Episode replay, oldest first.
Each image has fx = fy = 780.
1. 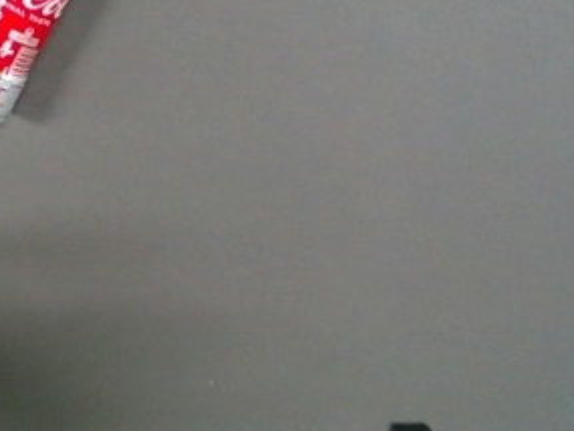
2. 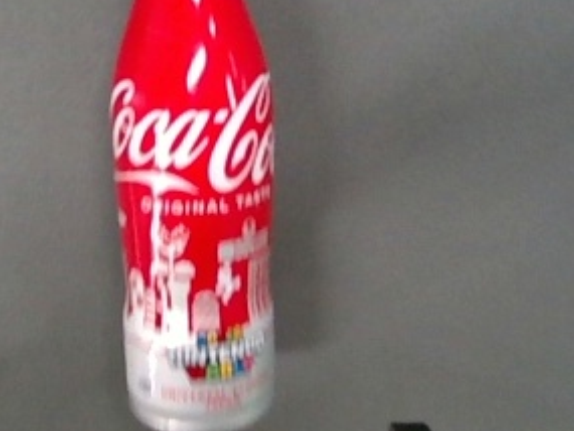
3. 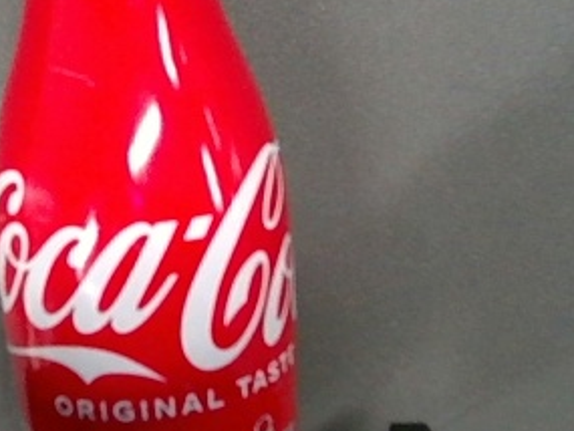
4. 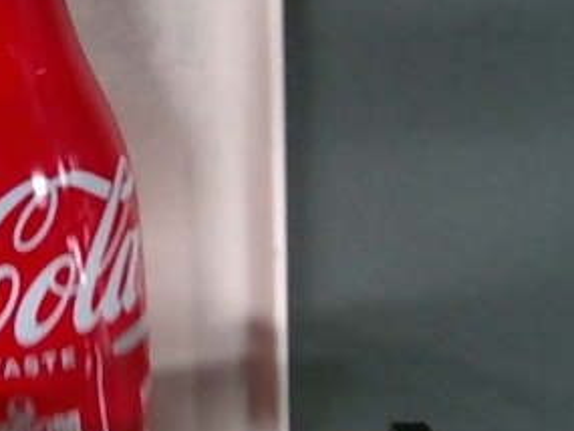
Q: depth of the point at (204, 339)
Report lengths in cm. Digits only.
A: 21
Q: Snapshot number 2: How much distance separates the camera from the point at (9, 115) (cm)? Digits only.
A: 27
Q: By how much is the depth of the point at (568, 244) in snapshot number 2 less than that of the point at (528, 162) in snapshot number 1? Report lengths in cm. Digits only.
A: 27
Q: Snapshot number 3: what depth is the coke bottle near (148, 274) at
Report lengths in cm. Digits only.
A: 11
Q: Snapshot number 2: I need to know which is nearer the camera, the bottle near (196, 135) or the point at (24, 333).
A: bottle near (196, 135)
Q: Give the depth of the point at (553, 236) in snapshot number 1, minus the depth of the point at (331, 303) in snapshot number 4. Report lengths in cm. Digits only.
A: 38
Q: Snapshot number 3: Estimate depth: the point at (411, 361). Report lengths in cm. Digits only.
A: 18
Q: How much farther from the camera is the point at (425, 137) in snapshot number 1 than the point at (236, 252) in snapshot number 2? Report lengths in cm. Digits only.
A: 32
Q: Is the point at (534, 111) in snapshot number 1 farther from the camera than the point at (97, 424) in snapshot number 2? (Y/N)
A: Y
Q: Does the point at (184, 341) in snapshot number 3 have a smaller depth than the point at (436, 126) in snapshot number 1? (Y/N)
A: Y
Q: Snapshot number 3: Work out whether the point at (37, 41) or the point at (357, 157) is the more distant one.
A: point at (357, 157)
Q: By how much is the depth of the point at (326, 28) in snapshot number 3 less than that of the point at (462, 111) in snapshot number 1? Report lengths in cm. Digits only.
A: 40
